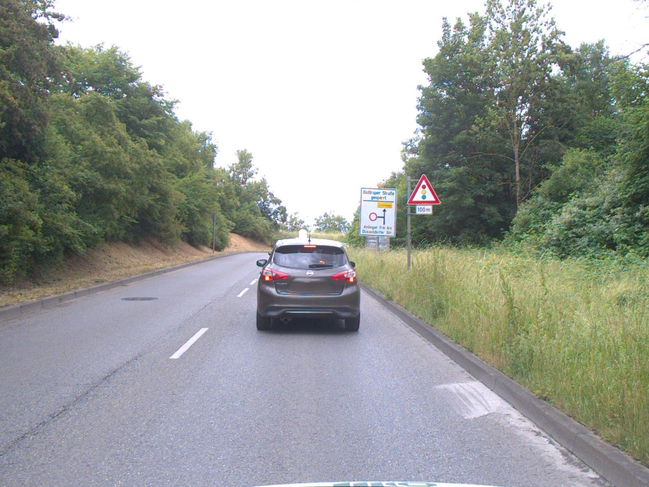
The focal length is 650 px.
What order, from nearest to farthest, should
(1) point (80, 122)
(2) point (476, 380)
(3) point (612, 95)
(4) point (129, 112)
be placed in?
(2) point (476, 380), (3) point (612, 95), (1) point (80, 122), (4) point (129, 112)

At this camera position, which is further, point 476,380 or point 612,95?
point 612,95

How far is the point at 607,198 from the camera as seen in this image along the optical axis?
20333 mm

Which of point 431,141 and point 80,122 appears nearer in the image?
point 80,122

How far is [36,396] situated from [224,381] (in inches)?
72.6

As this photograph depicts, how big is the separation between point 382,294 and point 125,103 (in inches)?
699

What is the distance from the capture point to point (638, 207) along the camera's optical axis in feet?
63.3

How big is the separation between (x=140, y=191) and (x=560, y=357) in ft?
62.9

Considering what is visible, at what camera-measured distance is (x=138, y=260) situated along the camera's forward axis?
29626 mm

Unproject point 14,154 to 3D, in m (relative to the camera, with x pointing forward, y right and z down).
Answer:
(18.21, -8.45, -2.33)

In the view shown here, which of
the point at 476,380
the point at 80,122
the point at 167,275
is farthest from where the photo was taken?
the point at 167,275

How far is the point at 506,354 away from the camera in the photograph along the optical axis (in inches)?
291

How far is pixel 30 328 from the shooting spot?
10832 mm

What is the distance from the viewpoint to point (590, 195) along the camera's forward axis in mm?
22676

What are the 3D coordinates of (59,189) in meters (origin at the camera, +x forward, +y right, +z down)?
(17.20, -6.84, -1.33)

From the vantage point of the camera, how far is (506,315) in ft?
26.0

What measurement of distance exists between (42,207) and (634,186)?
1652 centimetres

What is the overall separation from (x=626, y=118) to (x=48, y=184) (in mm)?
17452

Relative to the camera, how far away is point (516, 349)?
698cm

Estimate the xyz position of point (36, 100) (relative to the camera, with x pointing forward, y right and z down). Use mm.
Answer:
(17490, -7553, -3565)

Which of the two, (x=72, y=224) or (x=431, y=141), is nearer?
(x=72, y=224)

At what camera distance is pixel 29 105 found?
1731cm

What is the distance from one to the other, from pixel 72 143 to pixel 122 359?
568 inches
